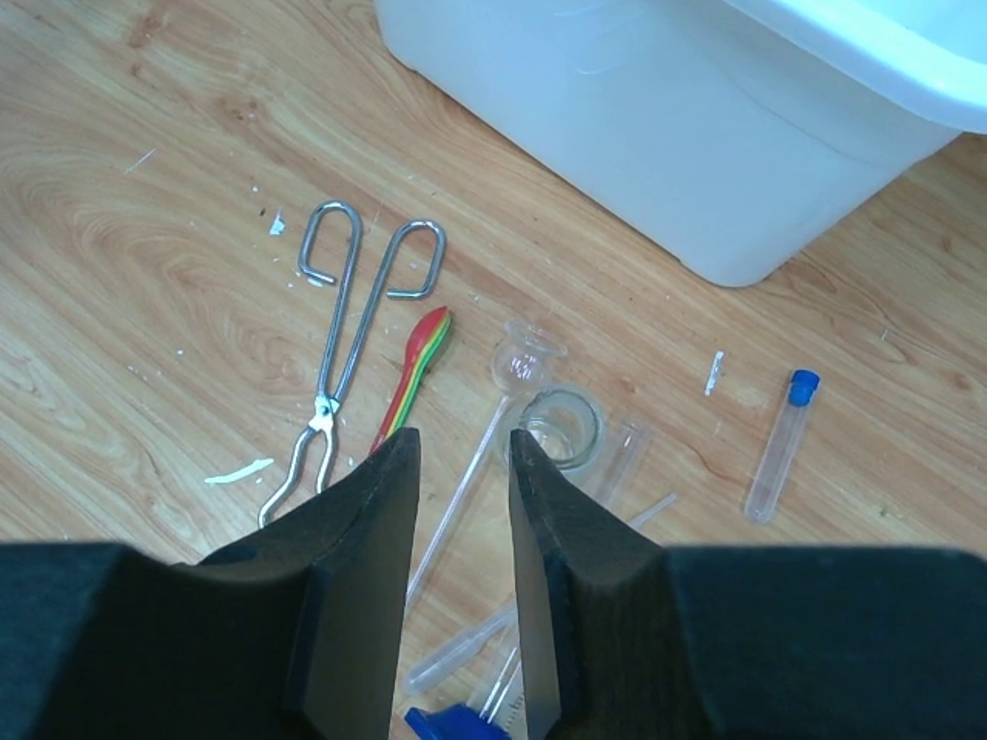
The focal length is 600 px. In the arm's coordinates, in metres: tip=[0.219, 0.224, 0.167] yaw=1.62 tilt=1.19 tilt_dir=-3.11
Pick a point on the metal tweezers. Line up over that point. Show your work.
Metal tweezers: pixel (324, 410)
Spot straight below the gripper: (464, 505)
Offset right in the image ≈ -0.072 m
Offset up in the image ≈ 0.047 m
Image right, in the arm's axes = (cos(yaw), sin(yaw)) = (cos(1.62), sin(1.62)) = (-0.049, 0.999)
Image up, in the arm's axes = (-sin(yaw), cos(yaw)) = (-0.999, -0.049)
Move = offset right * image right + offset up * image up = -0.072 * (-0.049, 0.999) + 0.047 * (-0.999, -0.049) = (-0.043, -0.074) m
New position = tip + move = (0.219, 0.224) + (-0.043, -0.074) = (0.176, 0.150) m
Distance to move = sqrt((-0.043)^2 + (-0.074)^2) = 0.086 m
Lined up before the move (within 0.02 m)? 0.086 >= 0.02, so no
